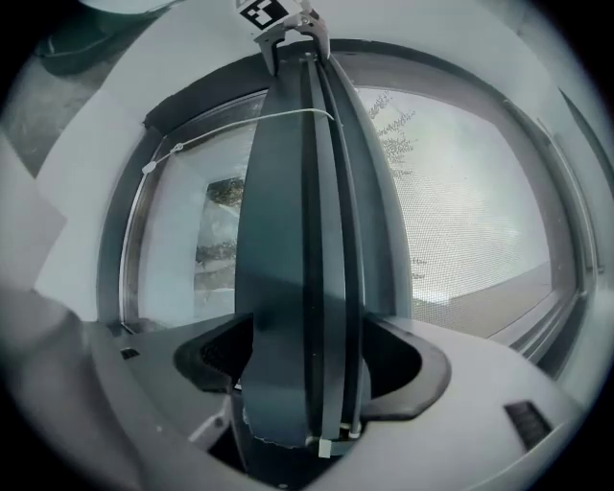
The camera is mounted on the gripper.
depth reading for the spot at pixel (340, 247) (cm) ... 10.5
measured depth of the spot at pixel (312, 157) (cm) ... 12.0
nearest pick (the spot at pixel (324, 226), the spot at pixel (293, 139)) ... spot at pixel (324, 226)
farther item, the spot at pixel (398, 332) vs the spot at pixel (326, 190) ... spot at pixel (326, 190)
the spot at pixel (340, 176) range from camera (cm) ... 11.8
